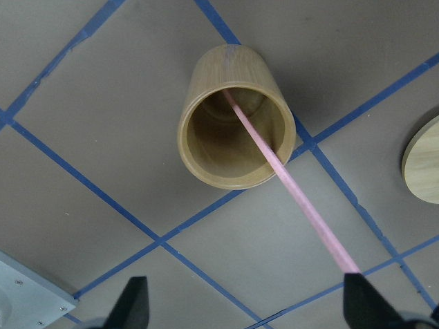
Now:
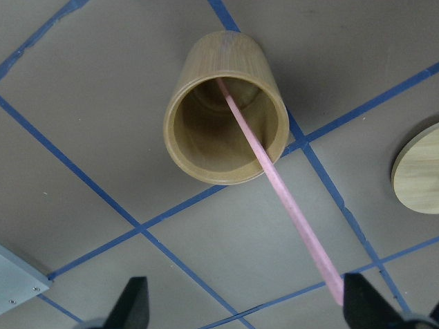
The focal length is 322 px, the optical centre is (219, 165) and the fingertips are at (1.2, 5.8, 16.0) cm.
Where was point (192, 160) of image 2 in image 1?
[206, 168]
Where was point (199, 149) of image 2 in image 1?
[212, 158]
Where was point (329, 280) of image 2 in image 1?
[347, 270]
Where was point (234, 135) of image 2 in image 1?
[244, 142]
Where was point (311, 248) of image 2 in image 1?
[327, 242]
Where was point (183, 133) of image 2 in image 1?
[196, 144]
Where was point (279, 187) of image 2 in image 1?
[291, 186]
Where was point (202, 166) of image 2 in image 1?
[216, 173]
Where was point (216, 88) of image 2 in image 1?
[223, 99]
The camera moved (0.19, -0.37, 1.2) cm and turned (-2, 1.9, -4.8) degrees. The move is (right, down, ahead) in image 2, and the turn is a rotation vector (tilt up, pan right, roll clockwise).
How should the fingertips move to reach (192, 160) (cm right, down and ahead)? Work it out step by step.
Match in image 1: (206, 168)
Lens distortion: small
With the camera's turn undone = (206, 168) rotated by (2, -1.9, 4.8) degrees = (196, 155)
Shift in y = 155 - 160 = -5 px, too small to triangulate
Depth by eye ~ 23.0 cm
Right of the camera = (x - centre x) * depth / focal length = (192 - 219) * 23.0 / 322 = -1.9 cm
Down from the camera = (y - centre y) * depth / focal length = (160 - 165) * 23.0 / 322 = -0.4 cm
From the fingertips = (right, down, depth) - fingertips = (-1.9, -0.4, 23.0) - (1.2, 5.8, 16.0) = (-3.1, -6.2, 7.0) cm
Between the fingers? no
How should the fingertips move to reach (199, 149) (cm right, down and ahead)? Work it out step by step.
Match in image 1: (212, 158)
Lens distortion: small
With the camera's turn undone = (212, 158) rotated by (2, -1.9, 4.8) degrees = (202, 146)
Shift in x = 202 - 199 = 3 px, too small to triangulate
Depth by eye ~ 24.9 cm
Right of the camera = (x - centre x) * depth / focal length = (199 - 219) * 24.9 / 322 = -1.5 cm
Down from the camera = (y - centre y) * depth / focal length = (149 - 165) * 24.9 / 322 = -1.2 cm
From the fingertips = (right, down, depth) - fingertips = (-1.5, -1.2, 24.9) - (1.2, 5.8, 16.0) = (-2.7, -7.0, 8.9) cm
Between the fingers? no
